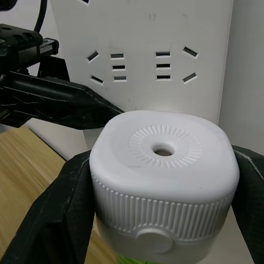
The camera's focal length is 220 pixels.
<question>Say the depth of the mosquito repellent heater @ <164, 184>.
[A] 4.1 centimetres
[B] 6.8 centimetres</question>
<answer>B</answer>
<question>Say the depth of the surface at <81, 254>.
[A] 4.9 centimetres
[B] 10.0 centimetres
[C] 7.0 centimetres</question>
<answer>C</answer>
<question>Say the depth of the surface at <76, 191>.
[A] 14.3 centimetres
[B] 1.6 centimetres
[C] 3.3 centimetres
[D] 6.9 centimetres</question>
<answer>D</answer>
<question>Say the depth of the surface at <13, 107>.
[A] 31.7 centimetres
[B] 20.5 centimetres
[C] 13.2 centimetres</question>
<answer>C</answer>
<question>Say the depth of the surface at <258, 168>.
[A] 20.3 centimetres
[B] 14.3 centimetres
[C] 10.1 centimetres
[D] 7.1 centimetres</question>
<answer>D</answer>
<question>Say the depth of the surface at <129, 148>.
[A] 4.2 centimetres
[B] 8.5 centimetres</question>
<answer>B</answer>
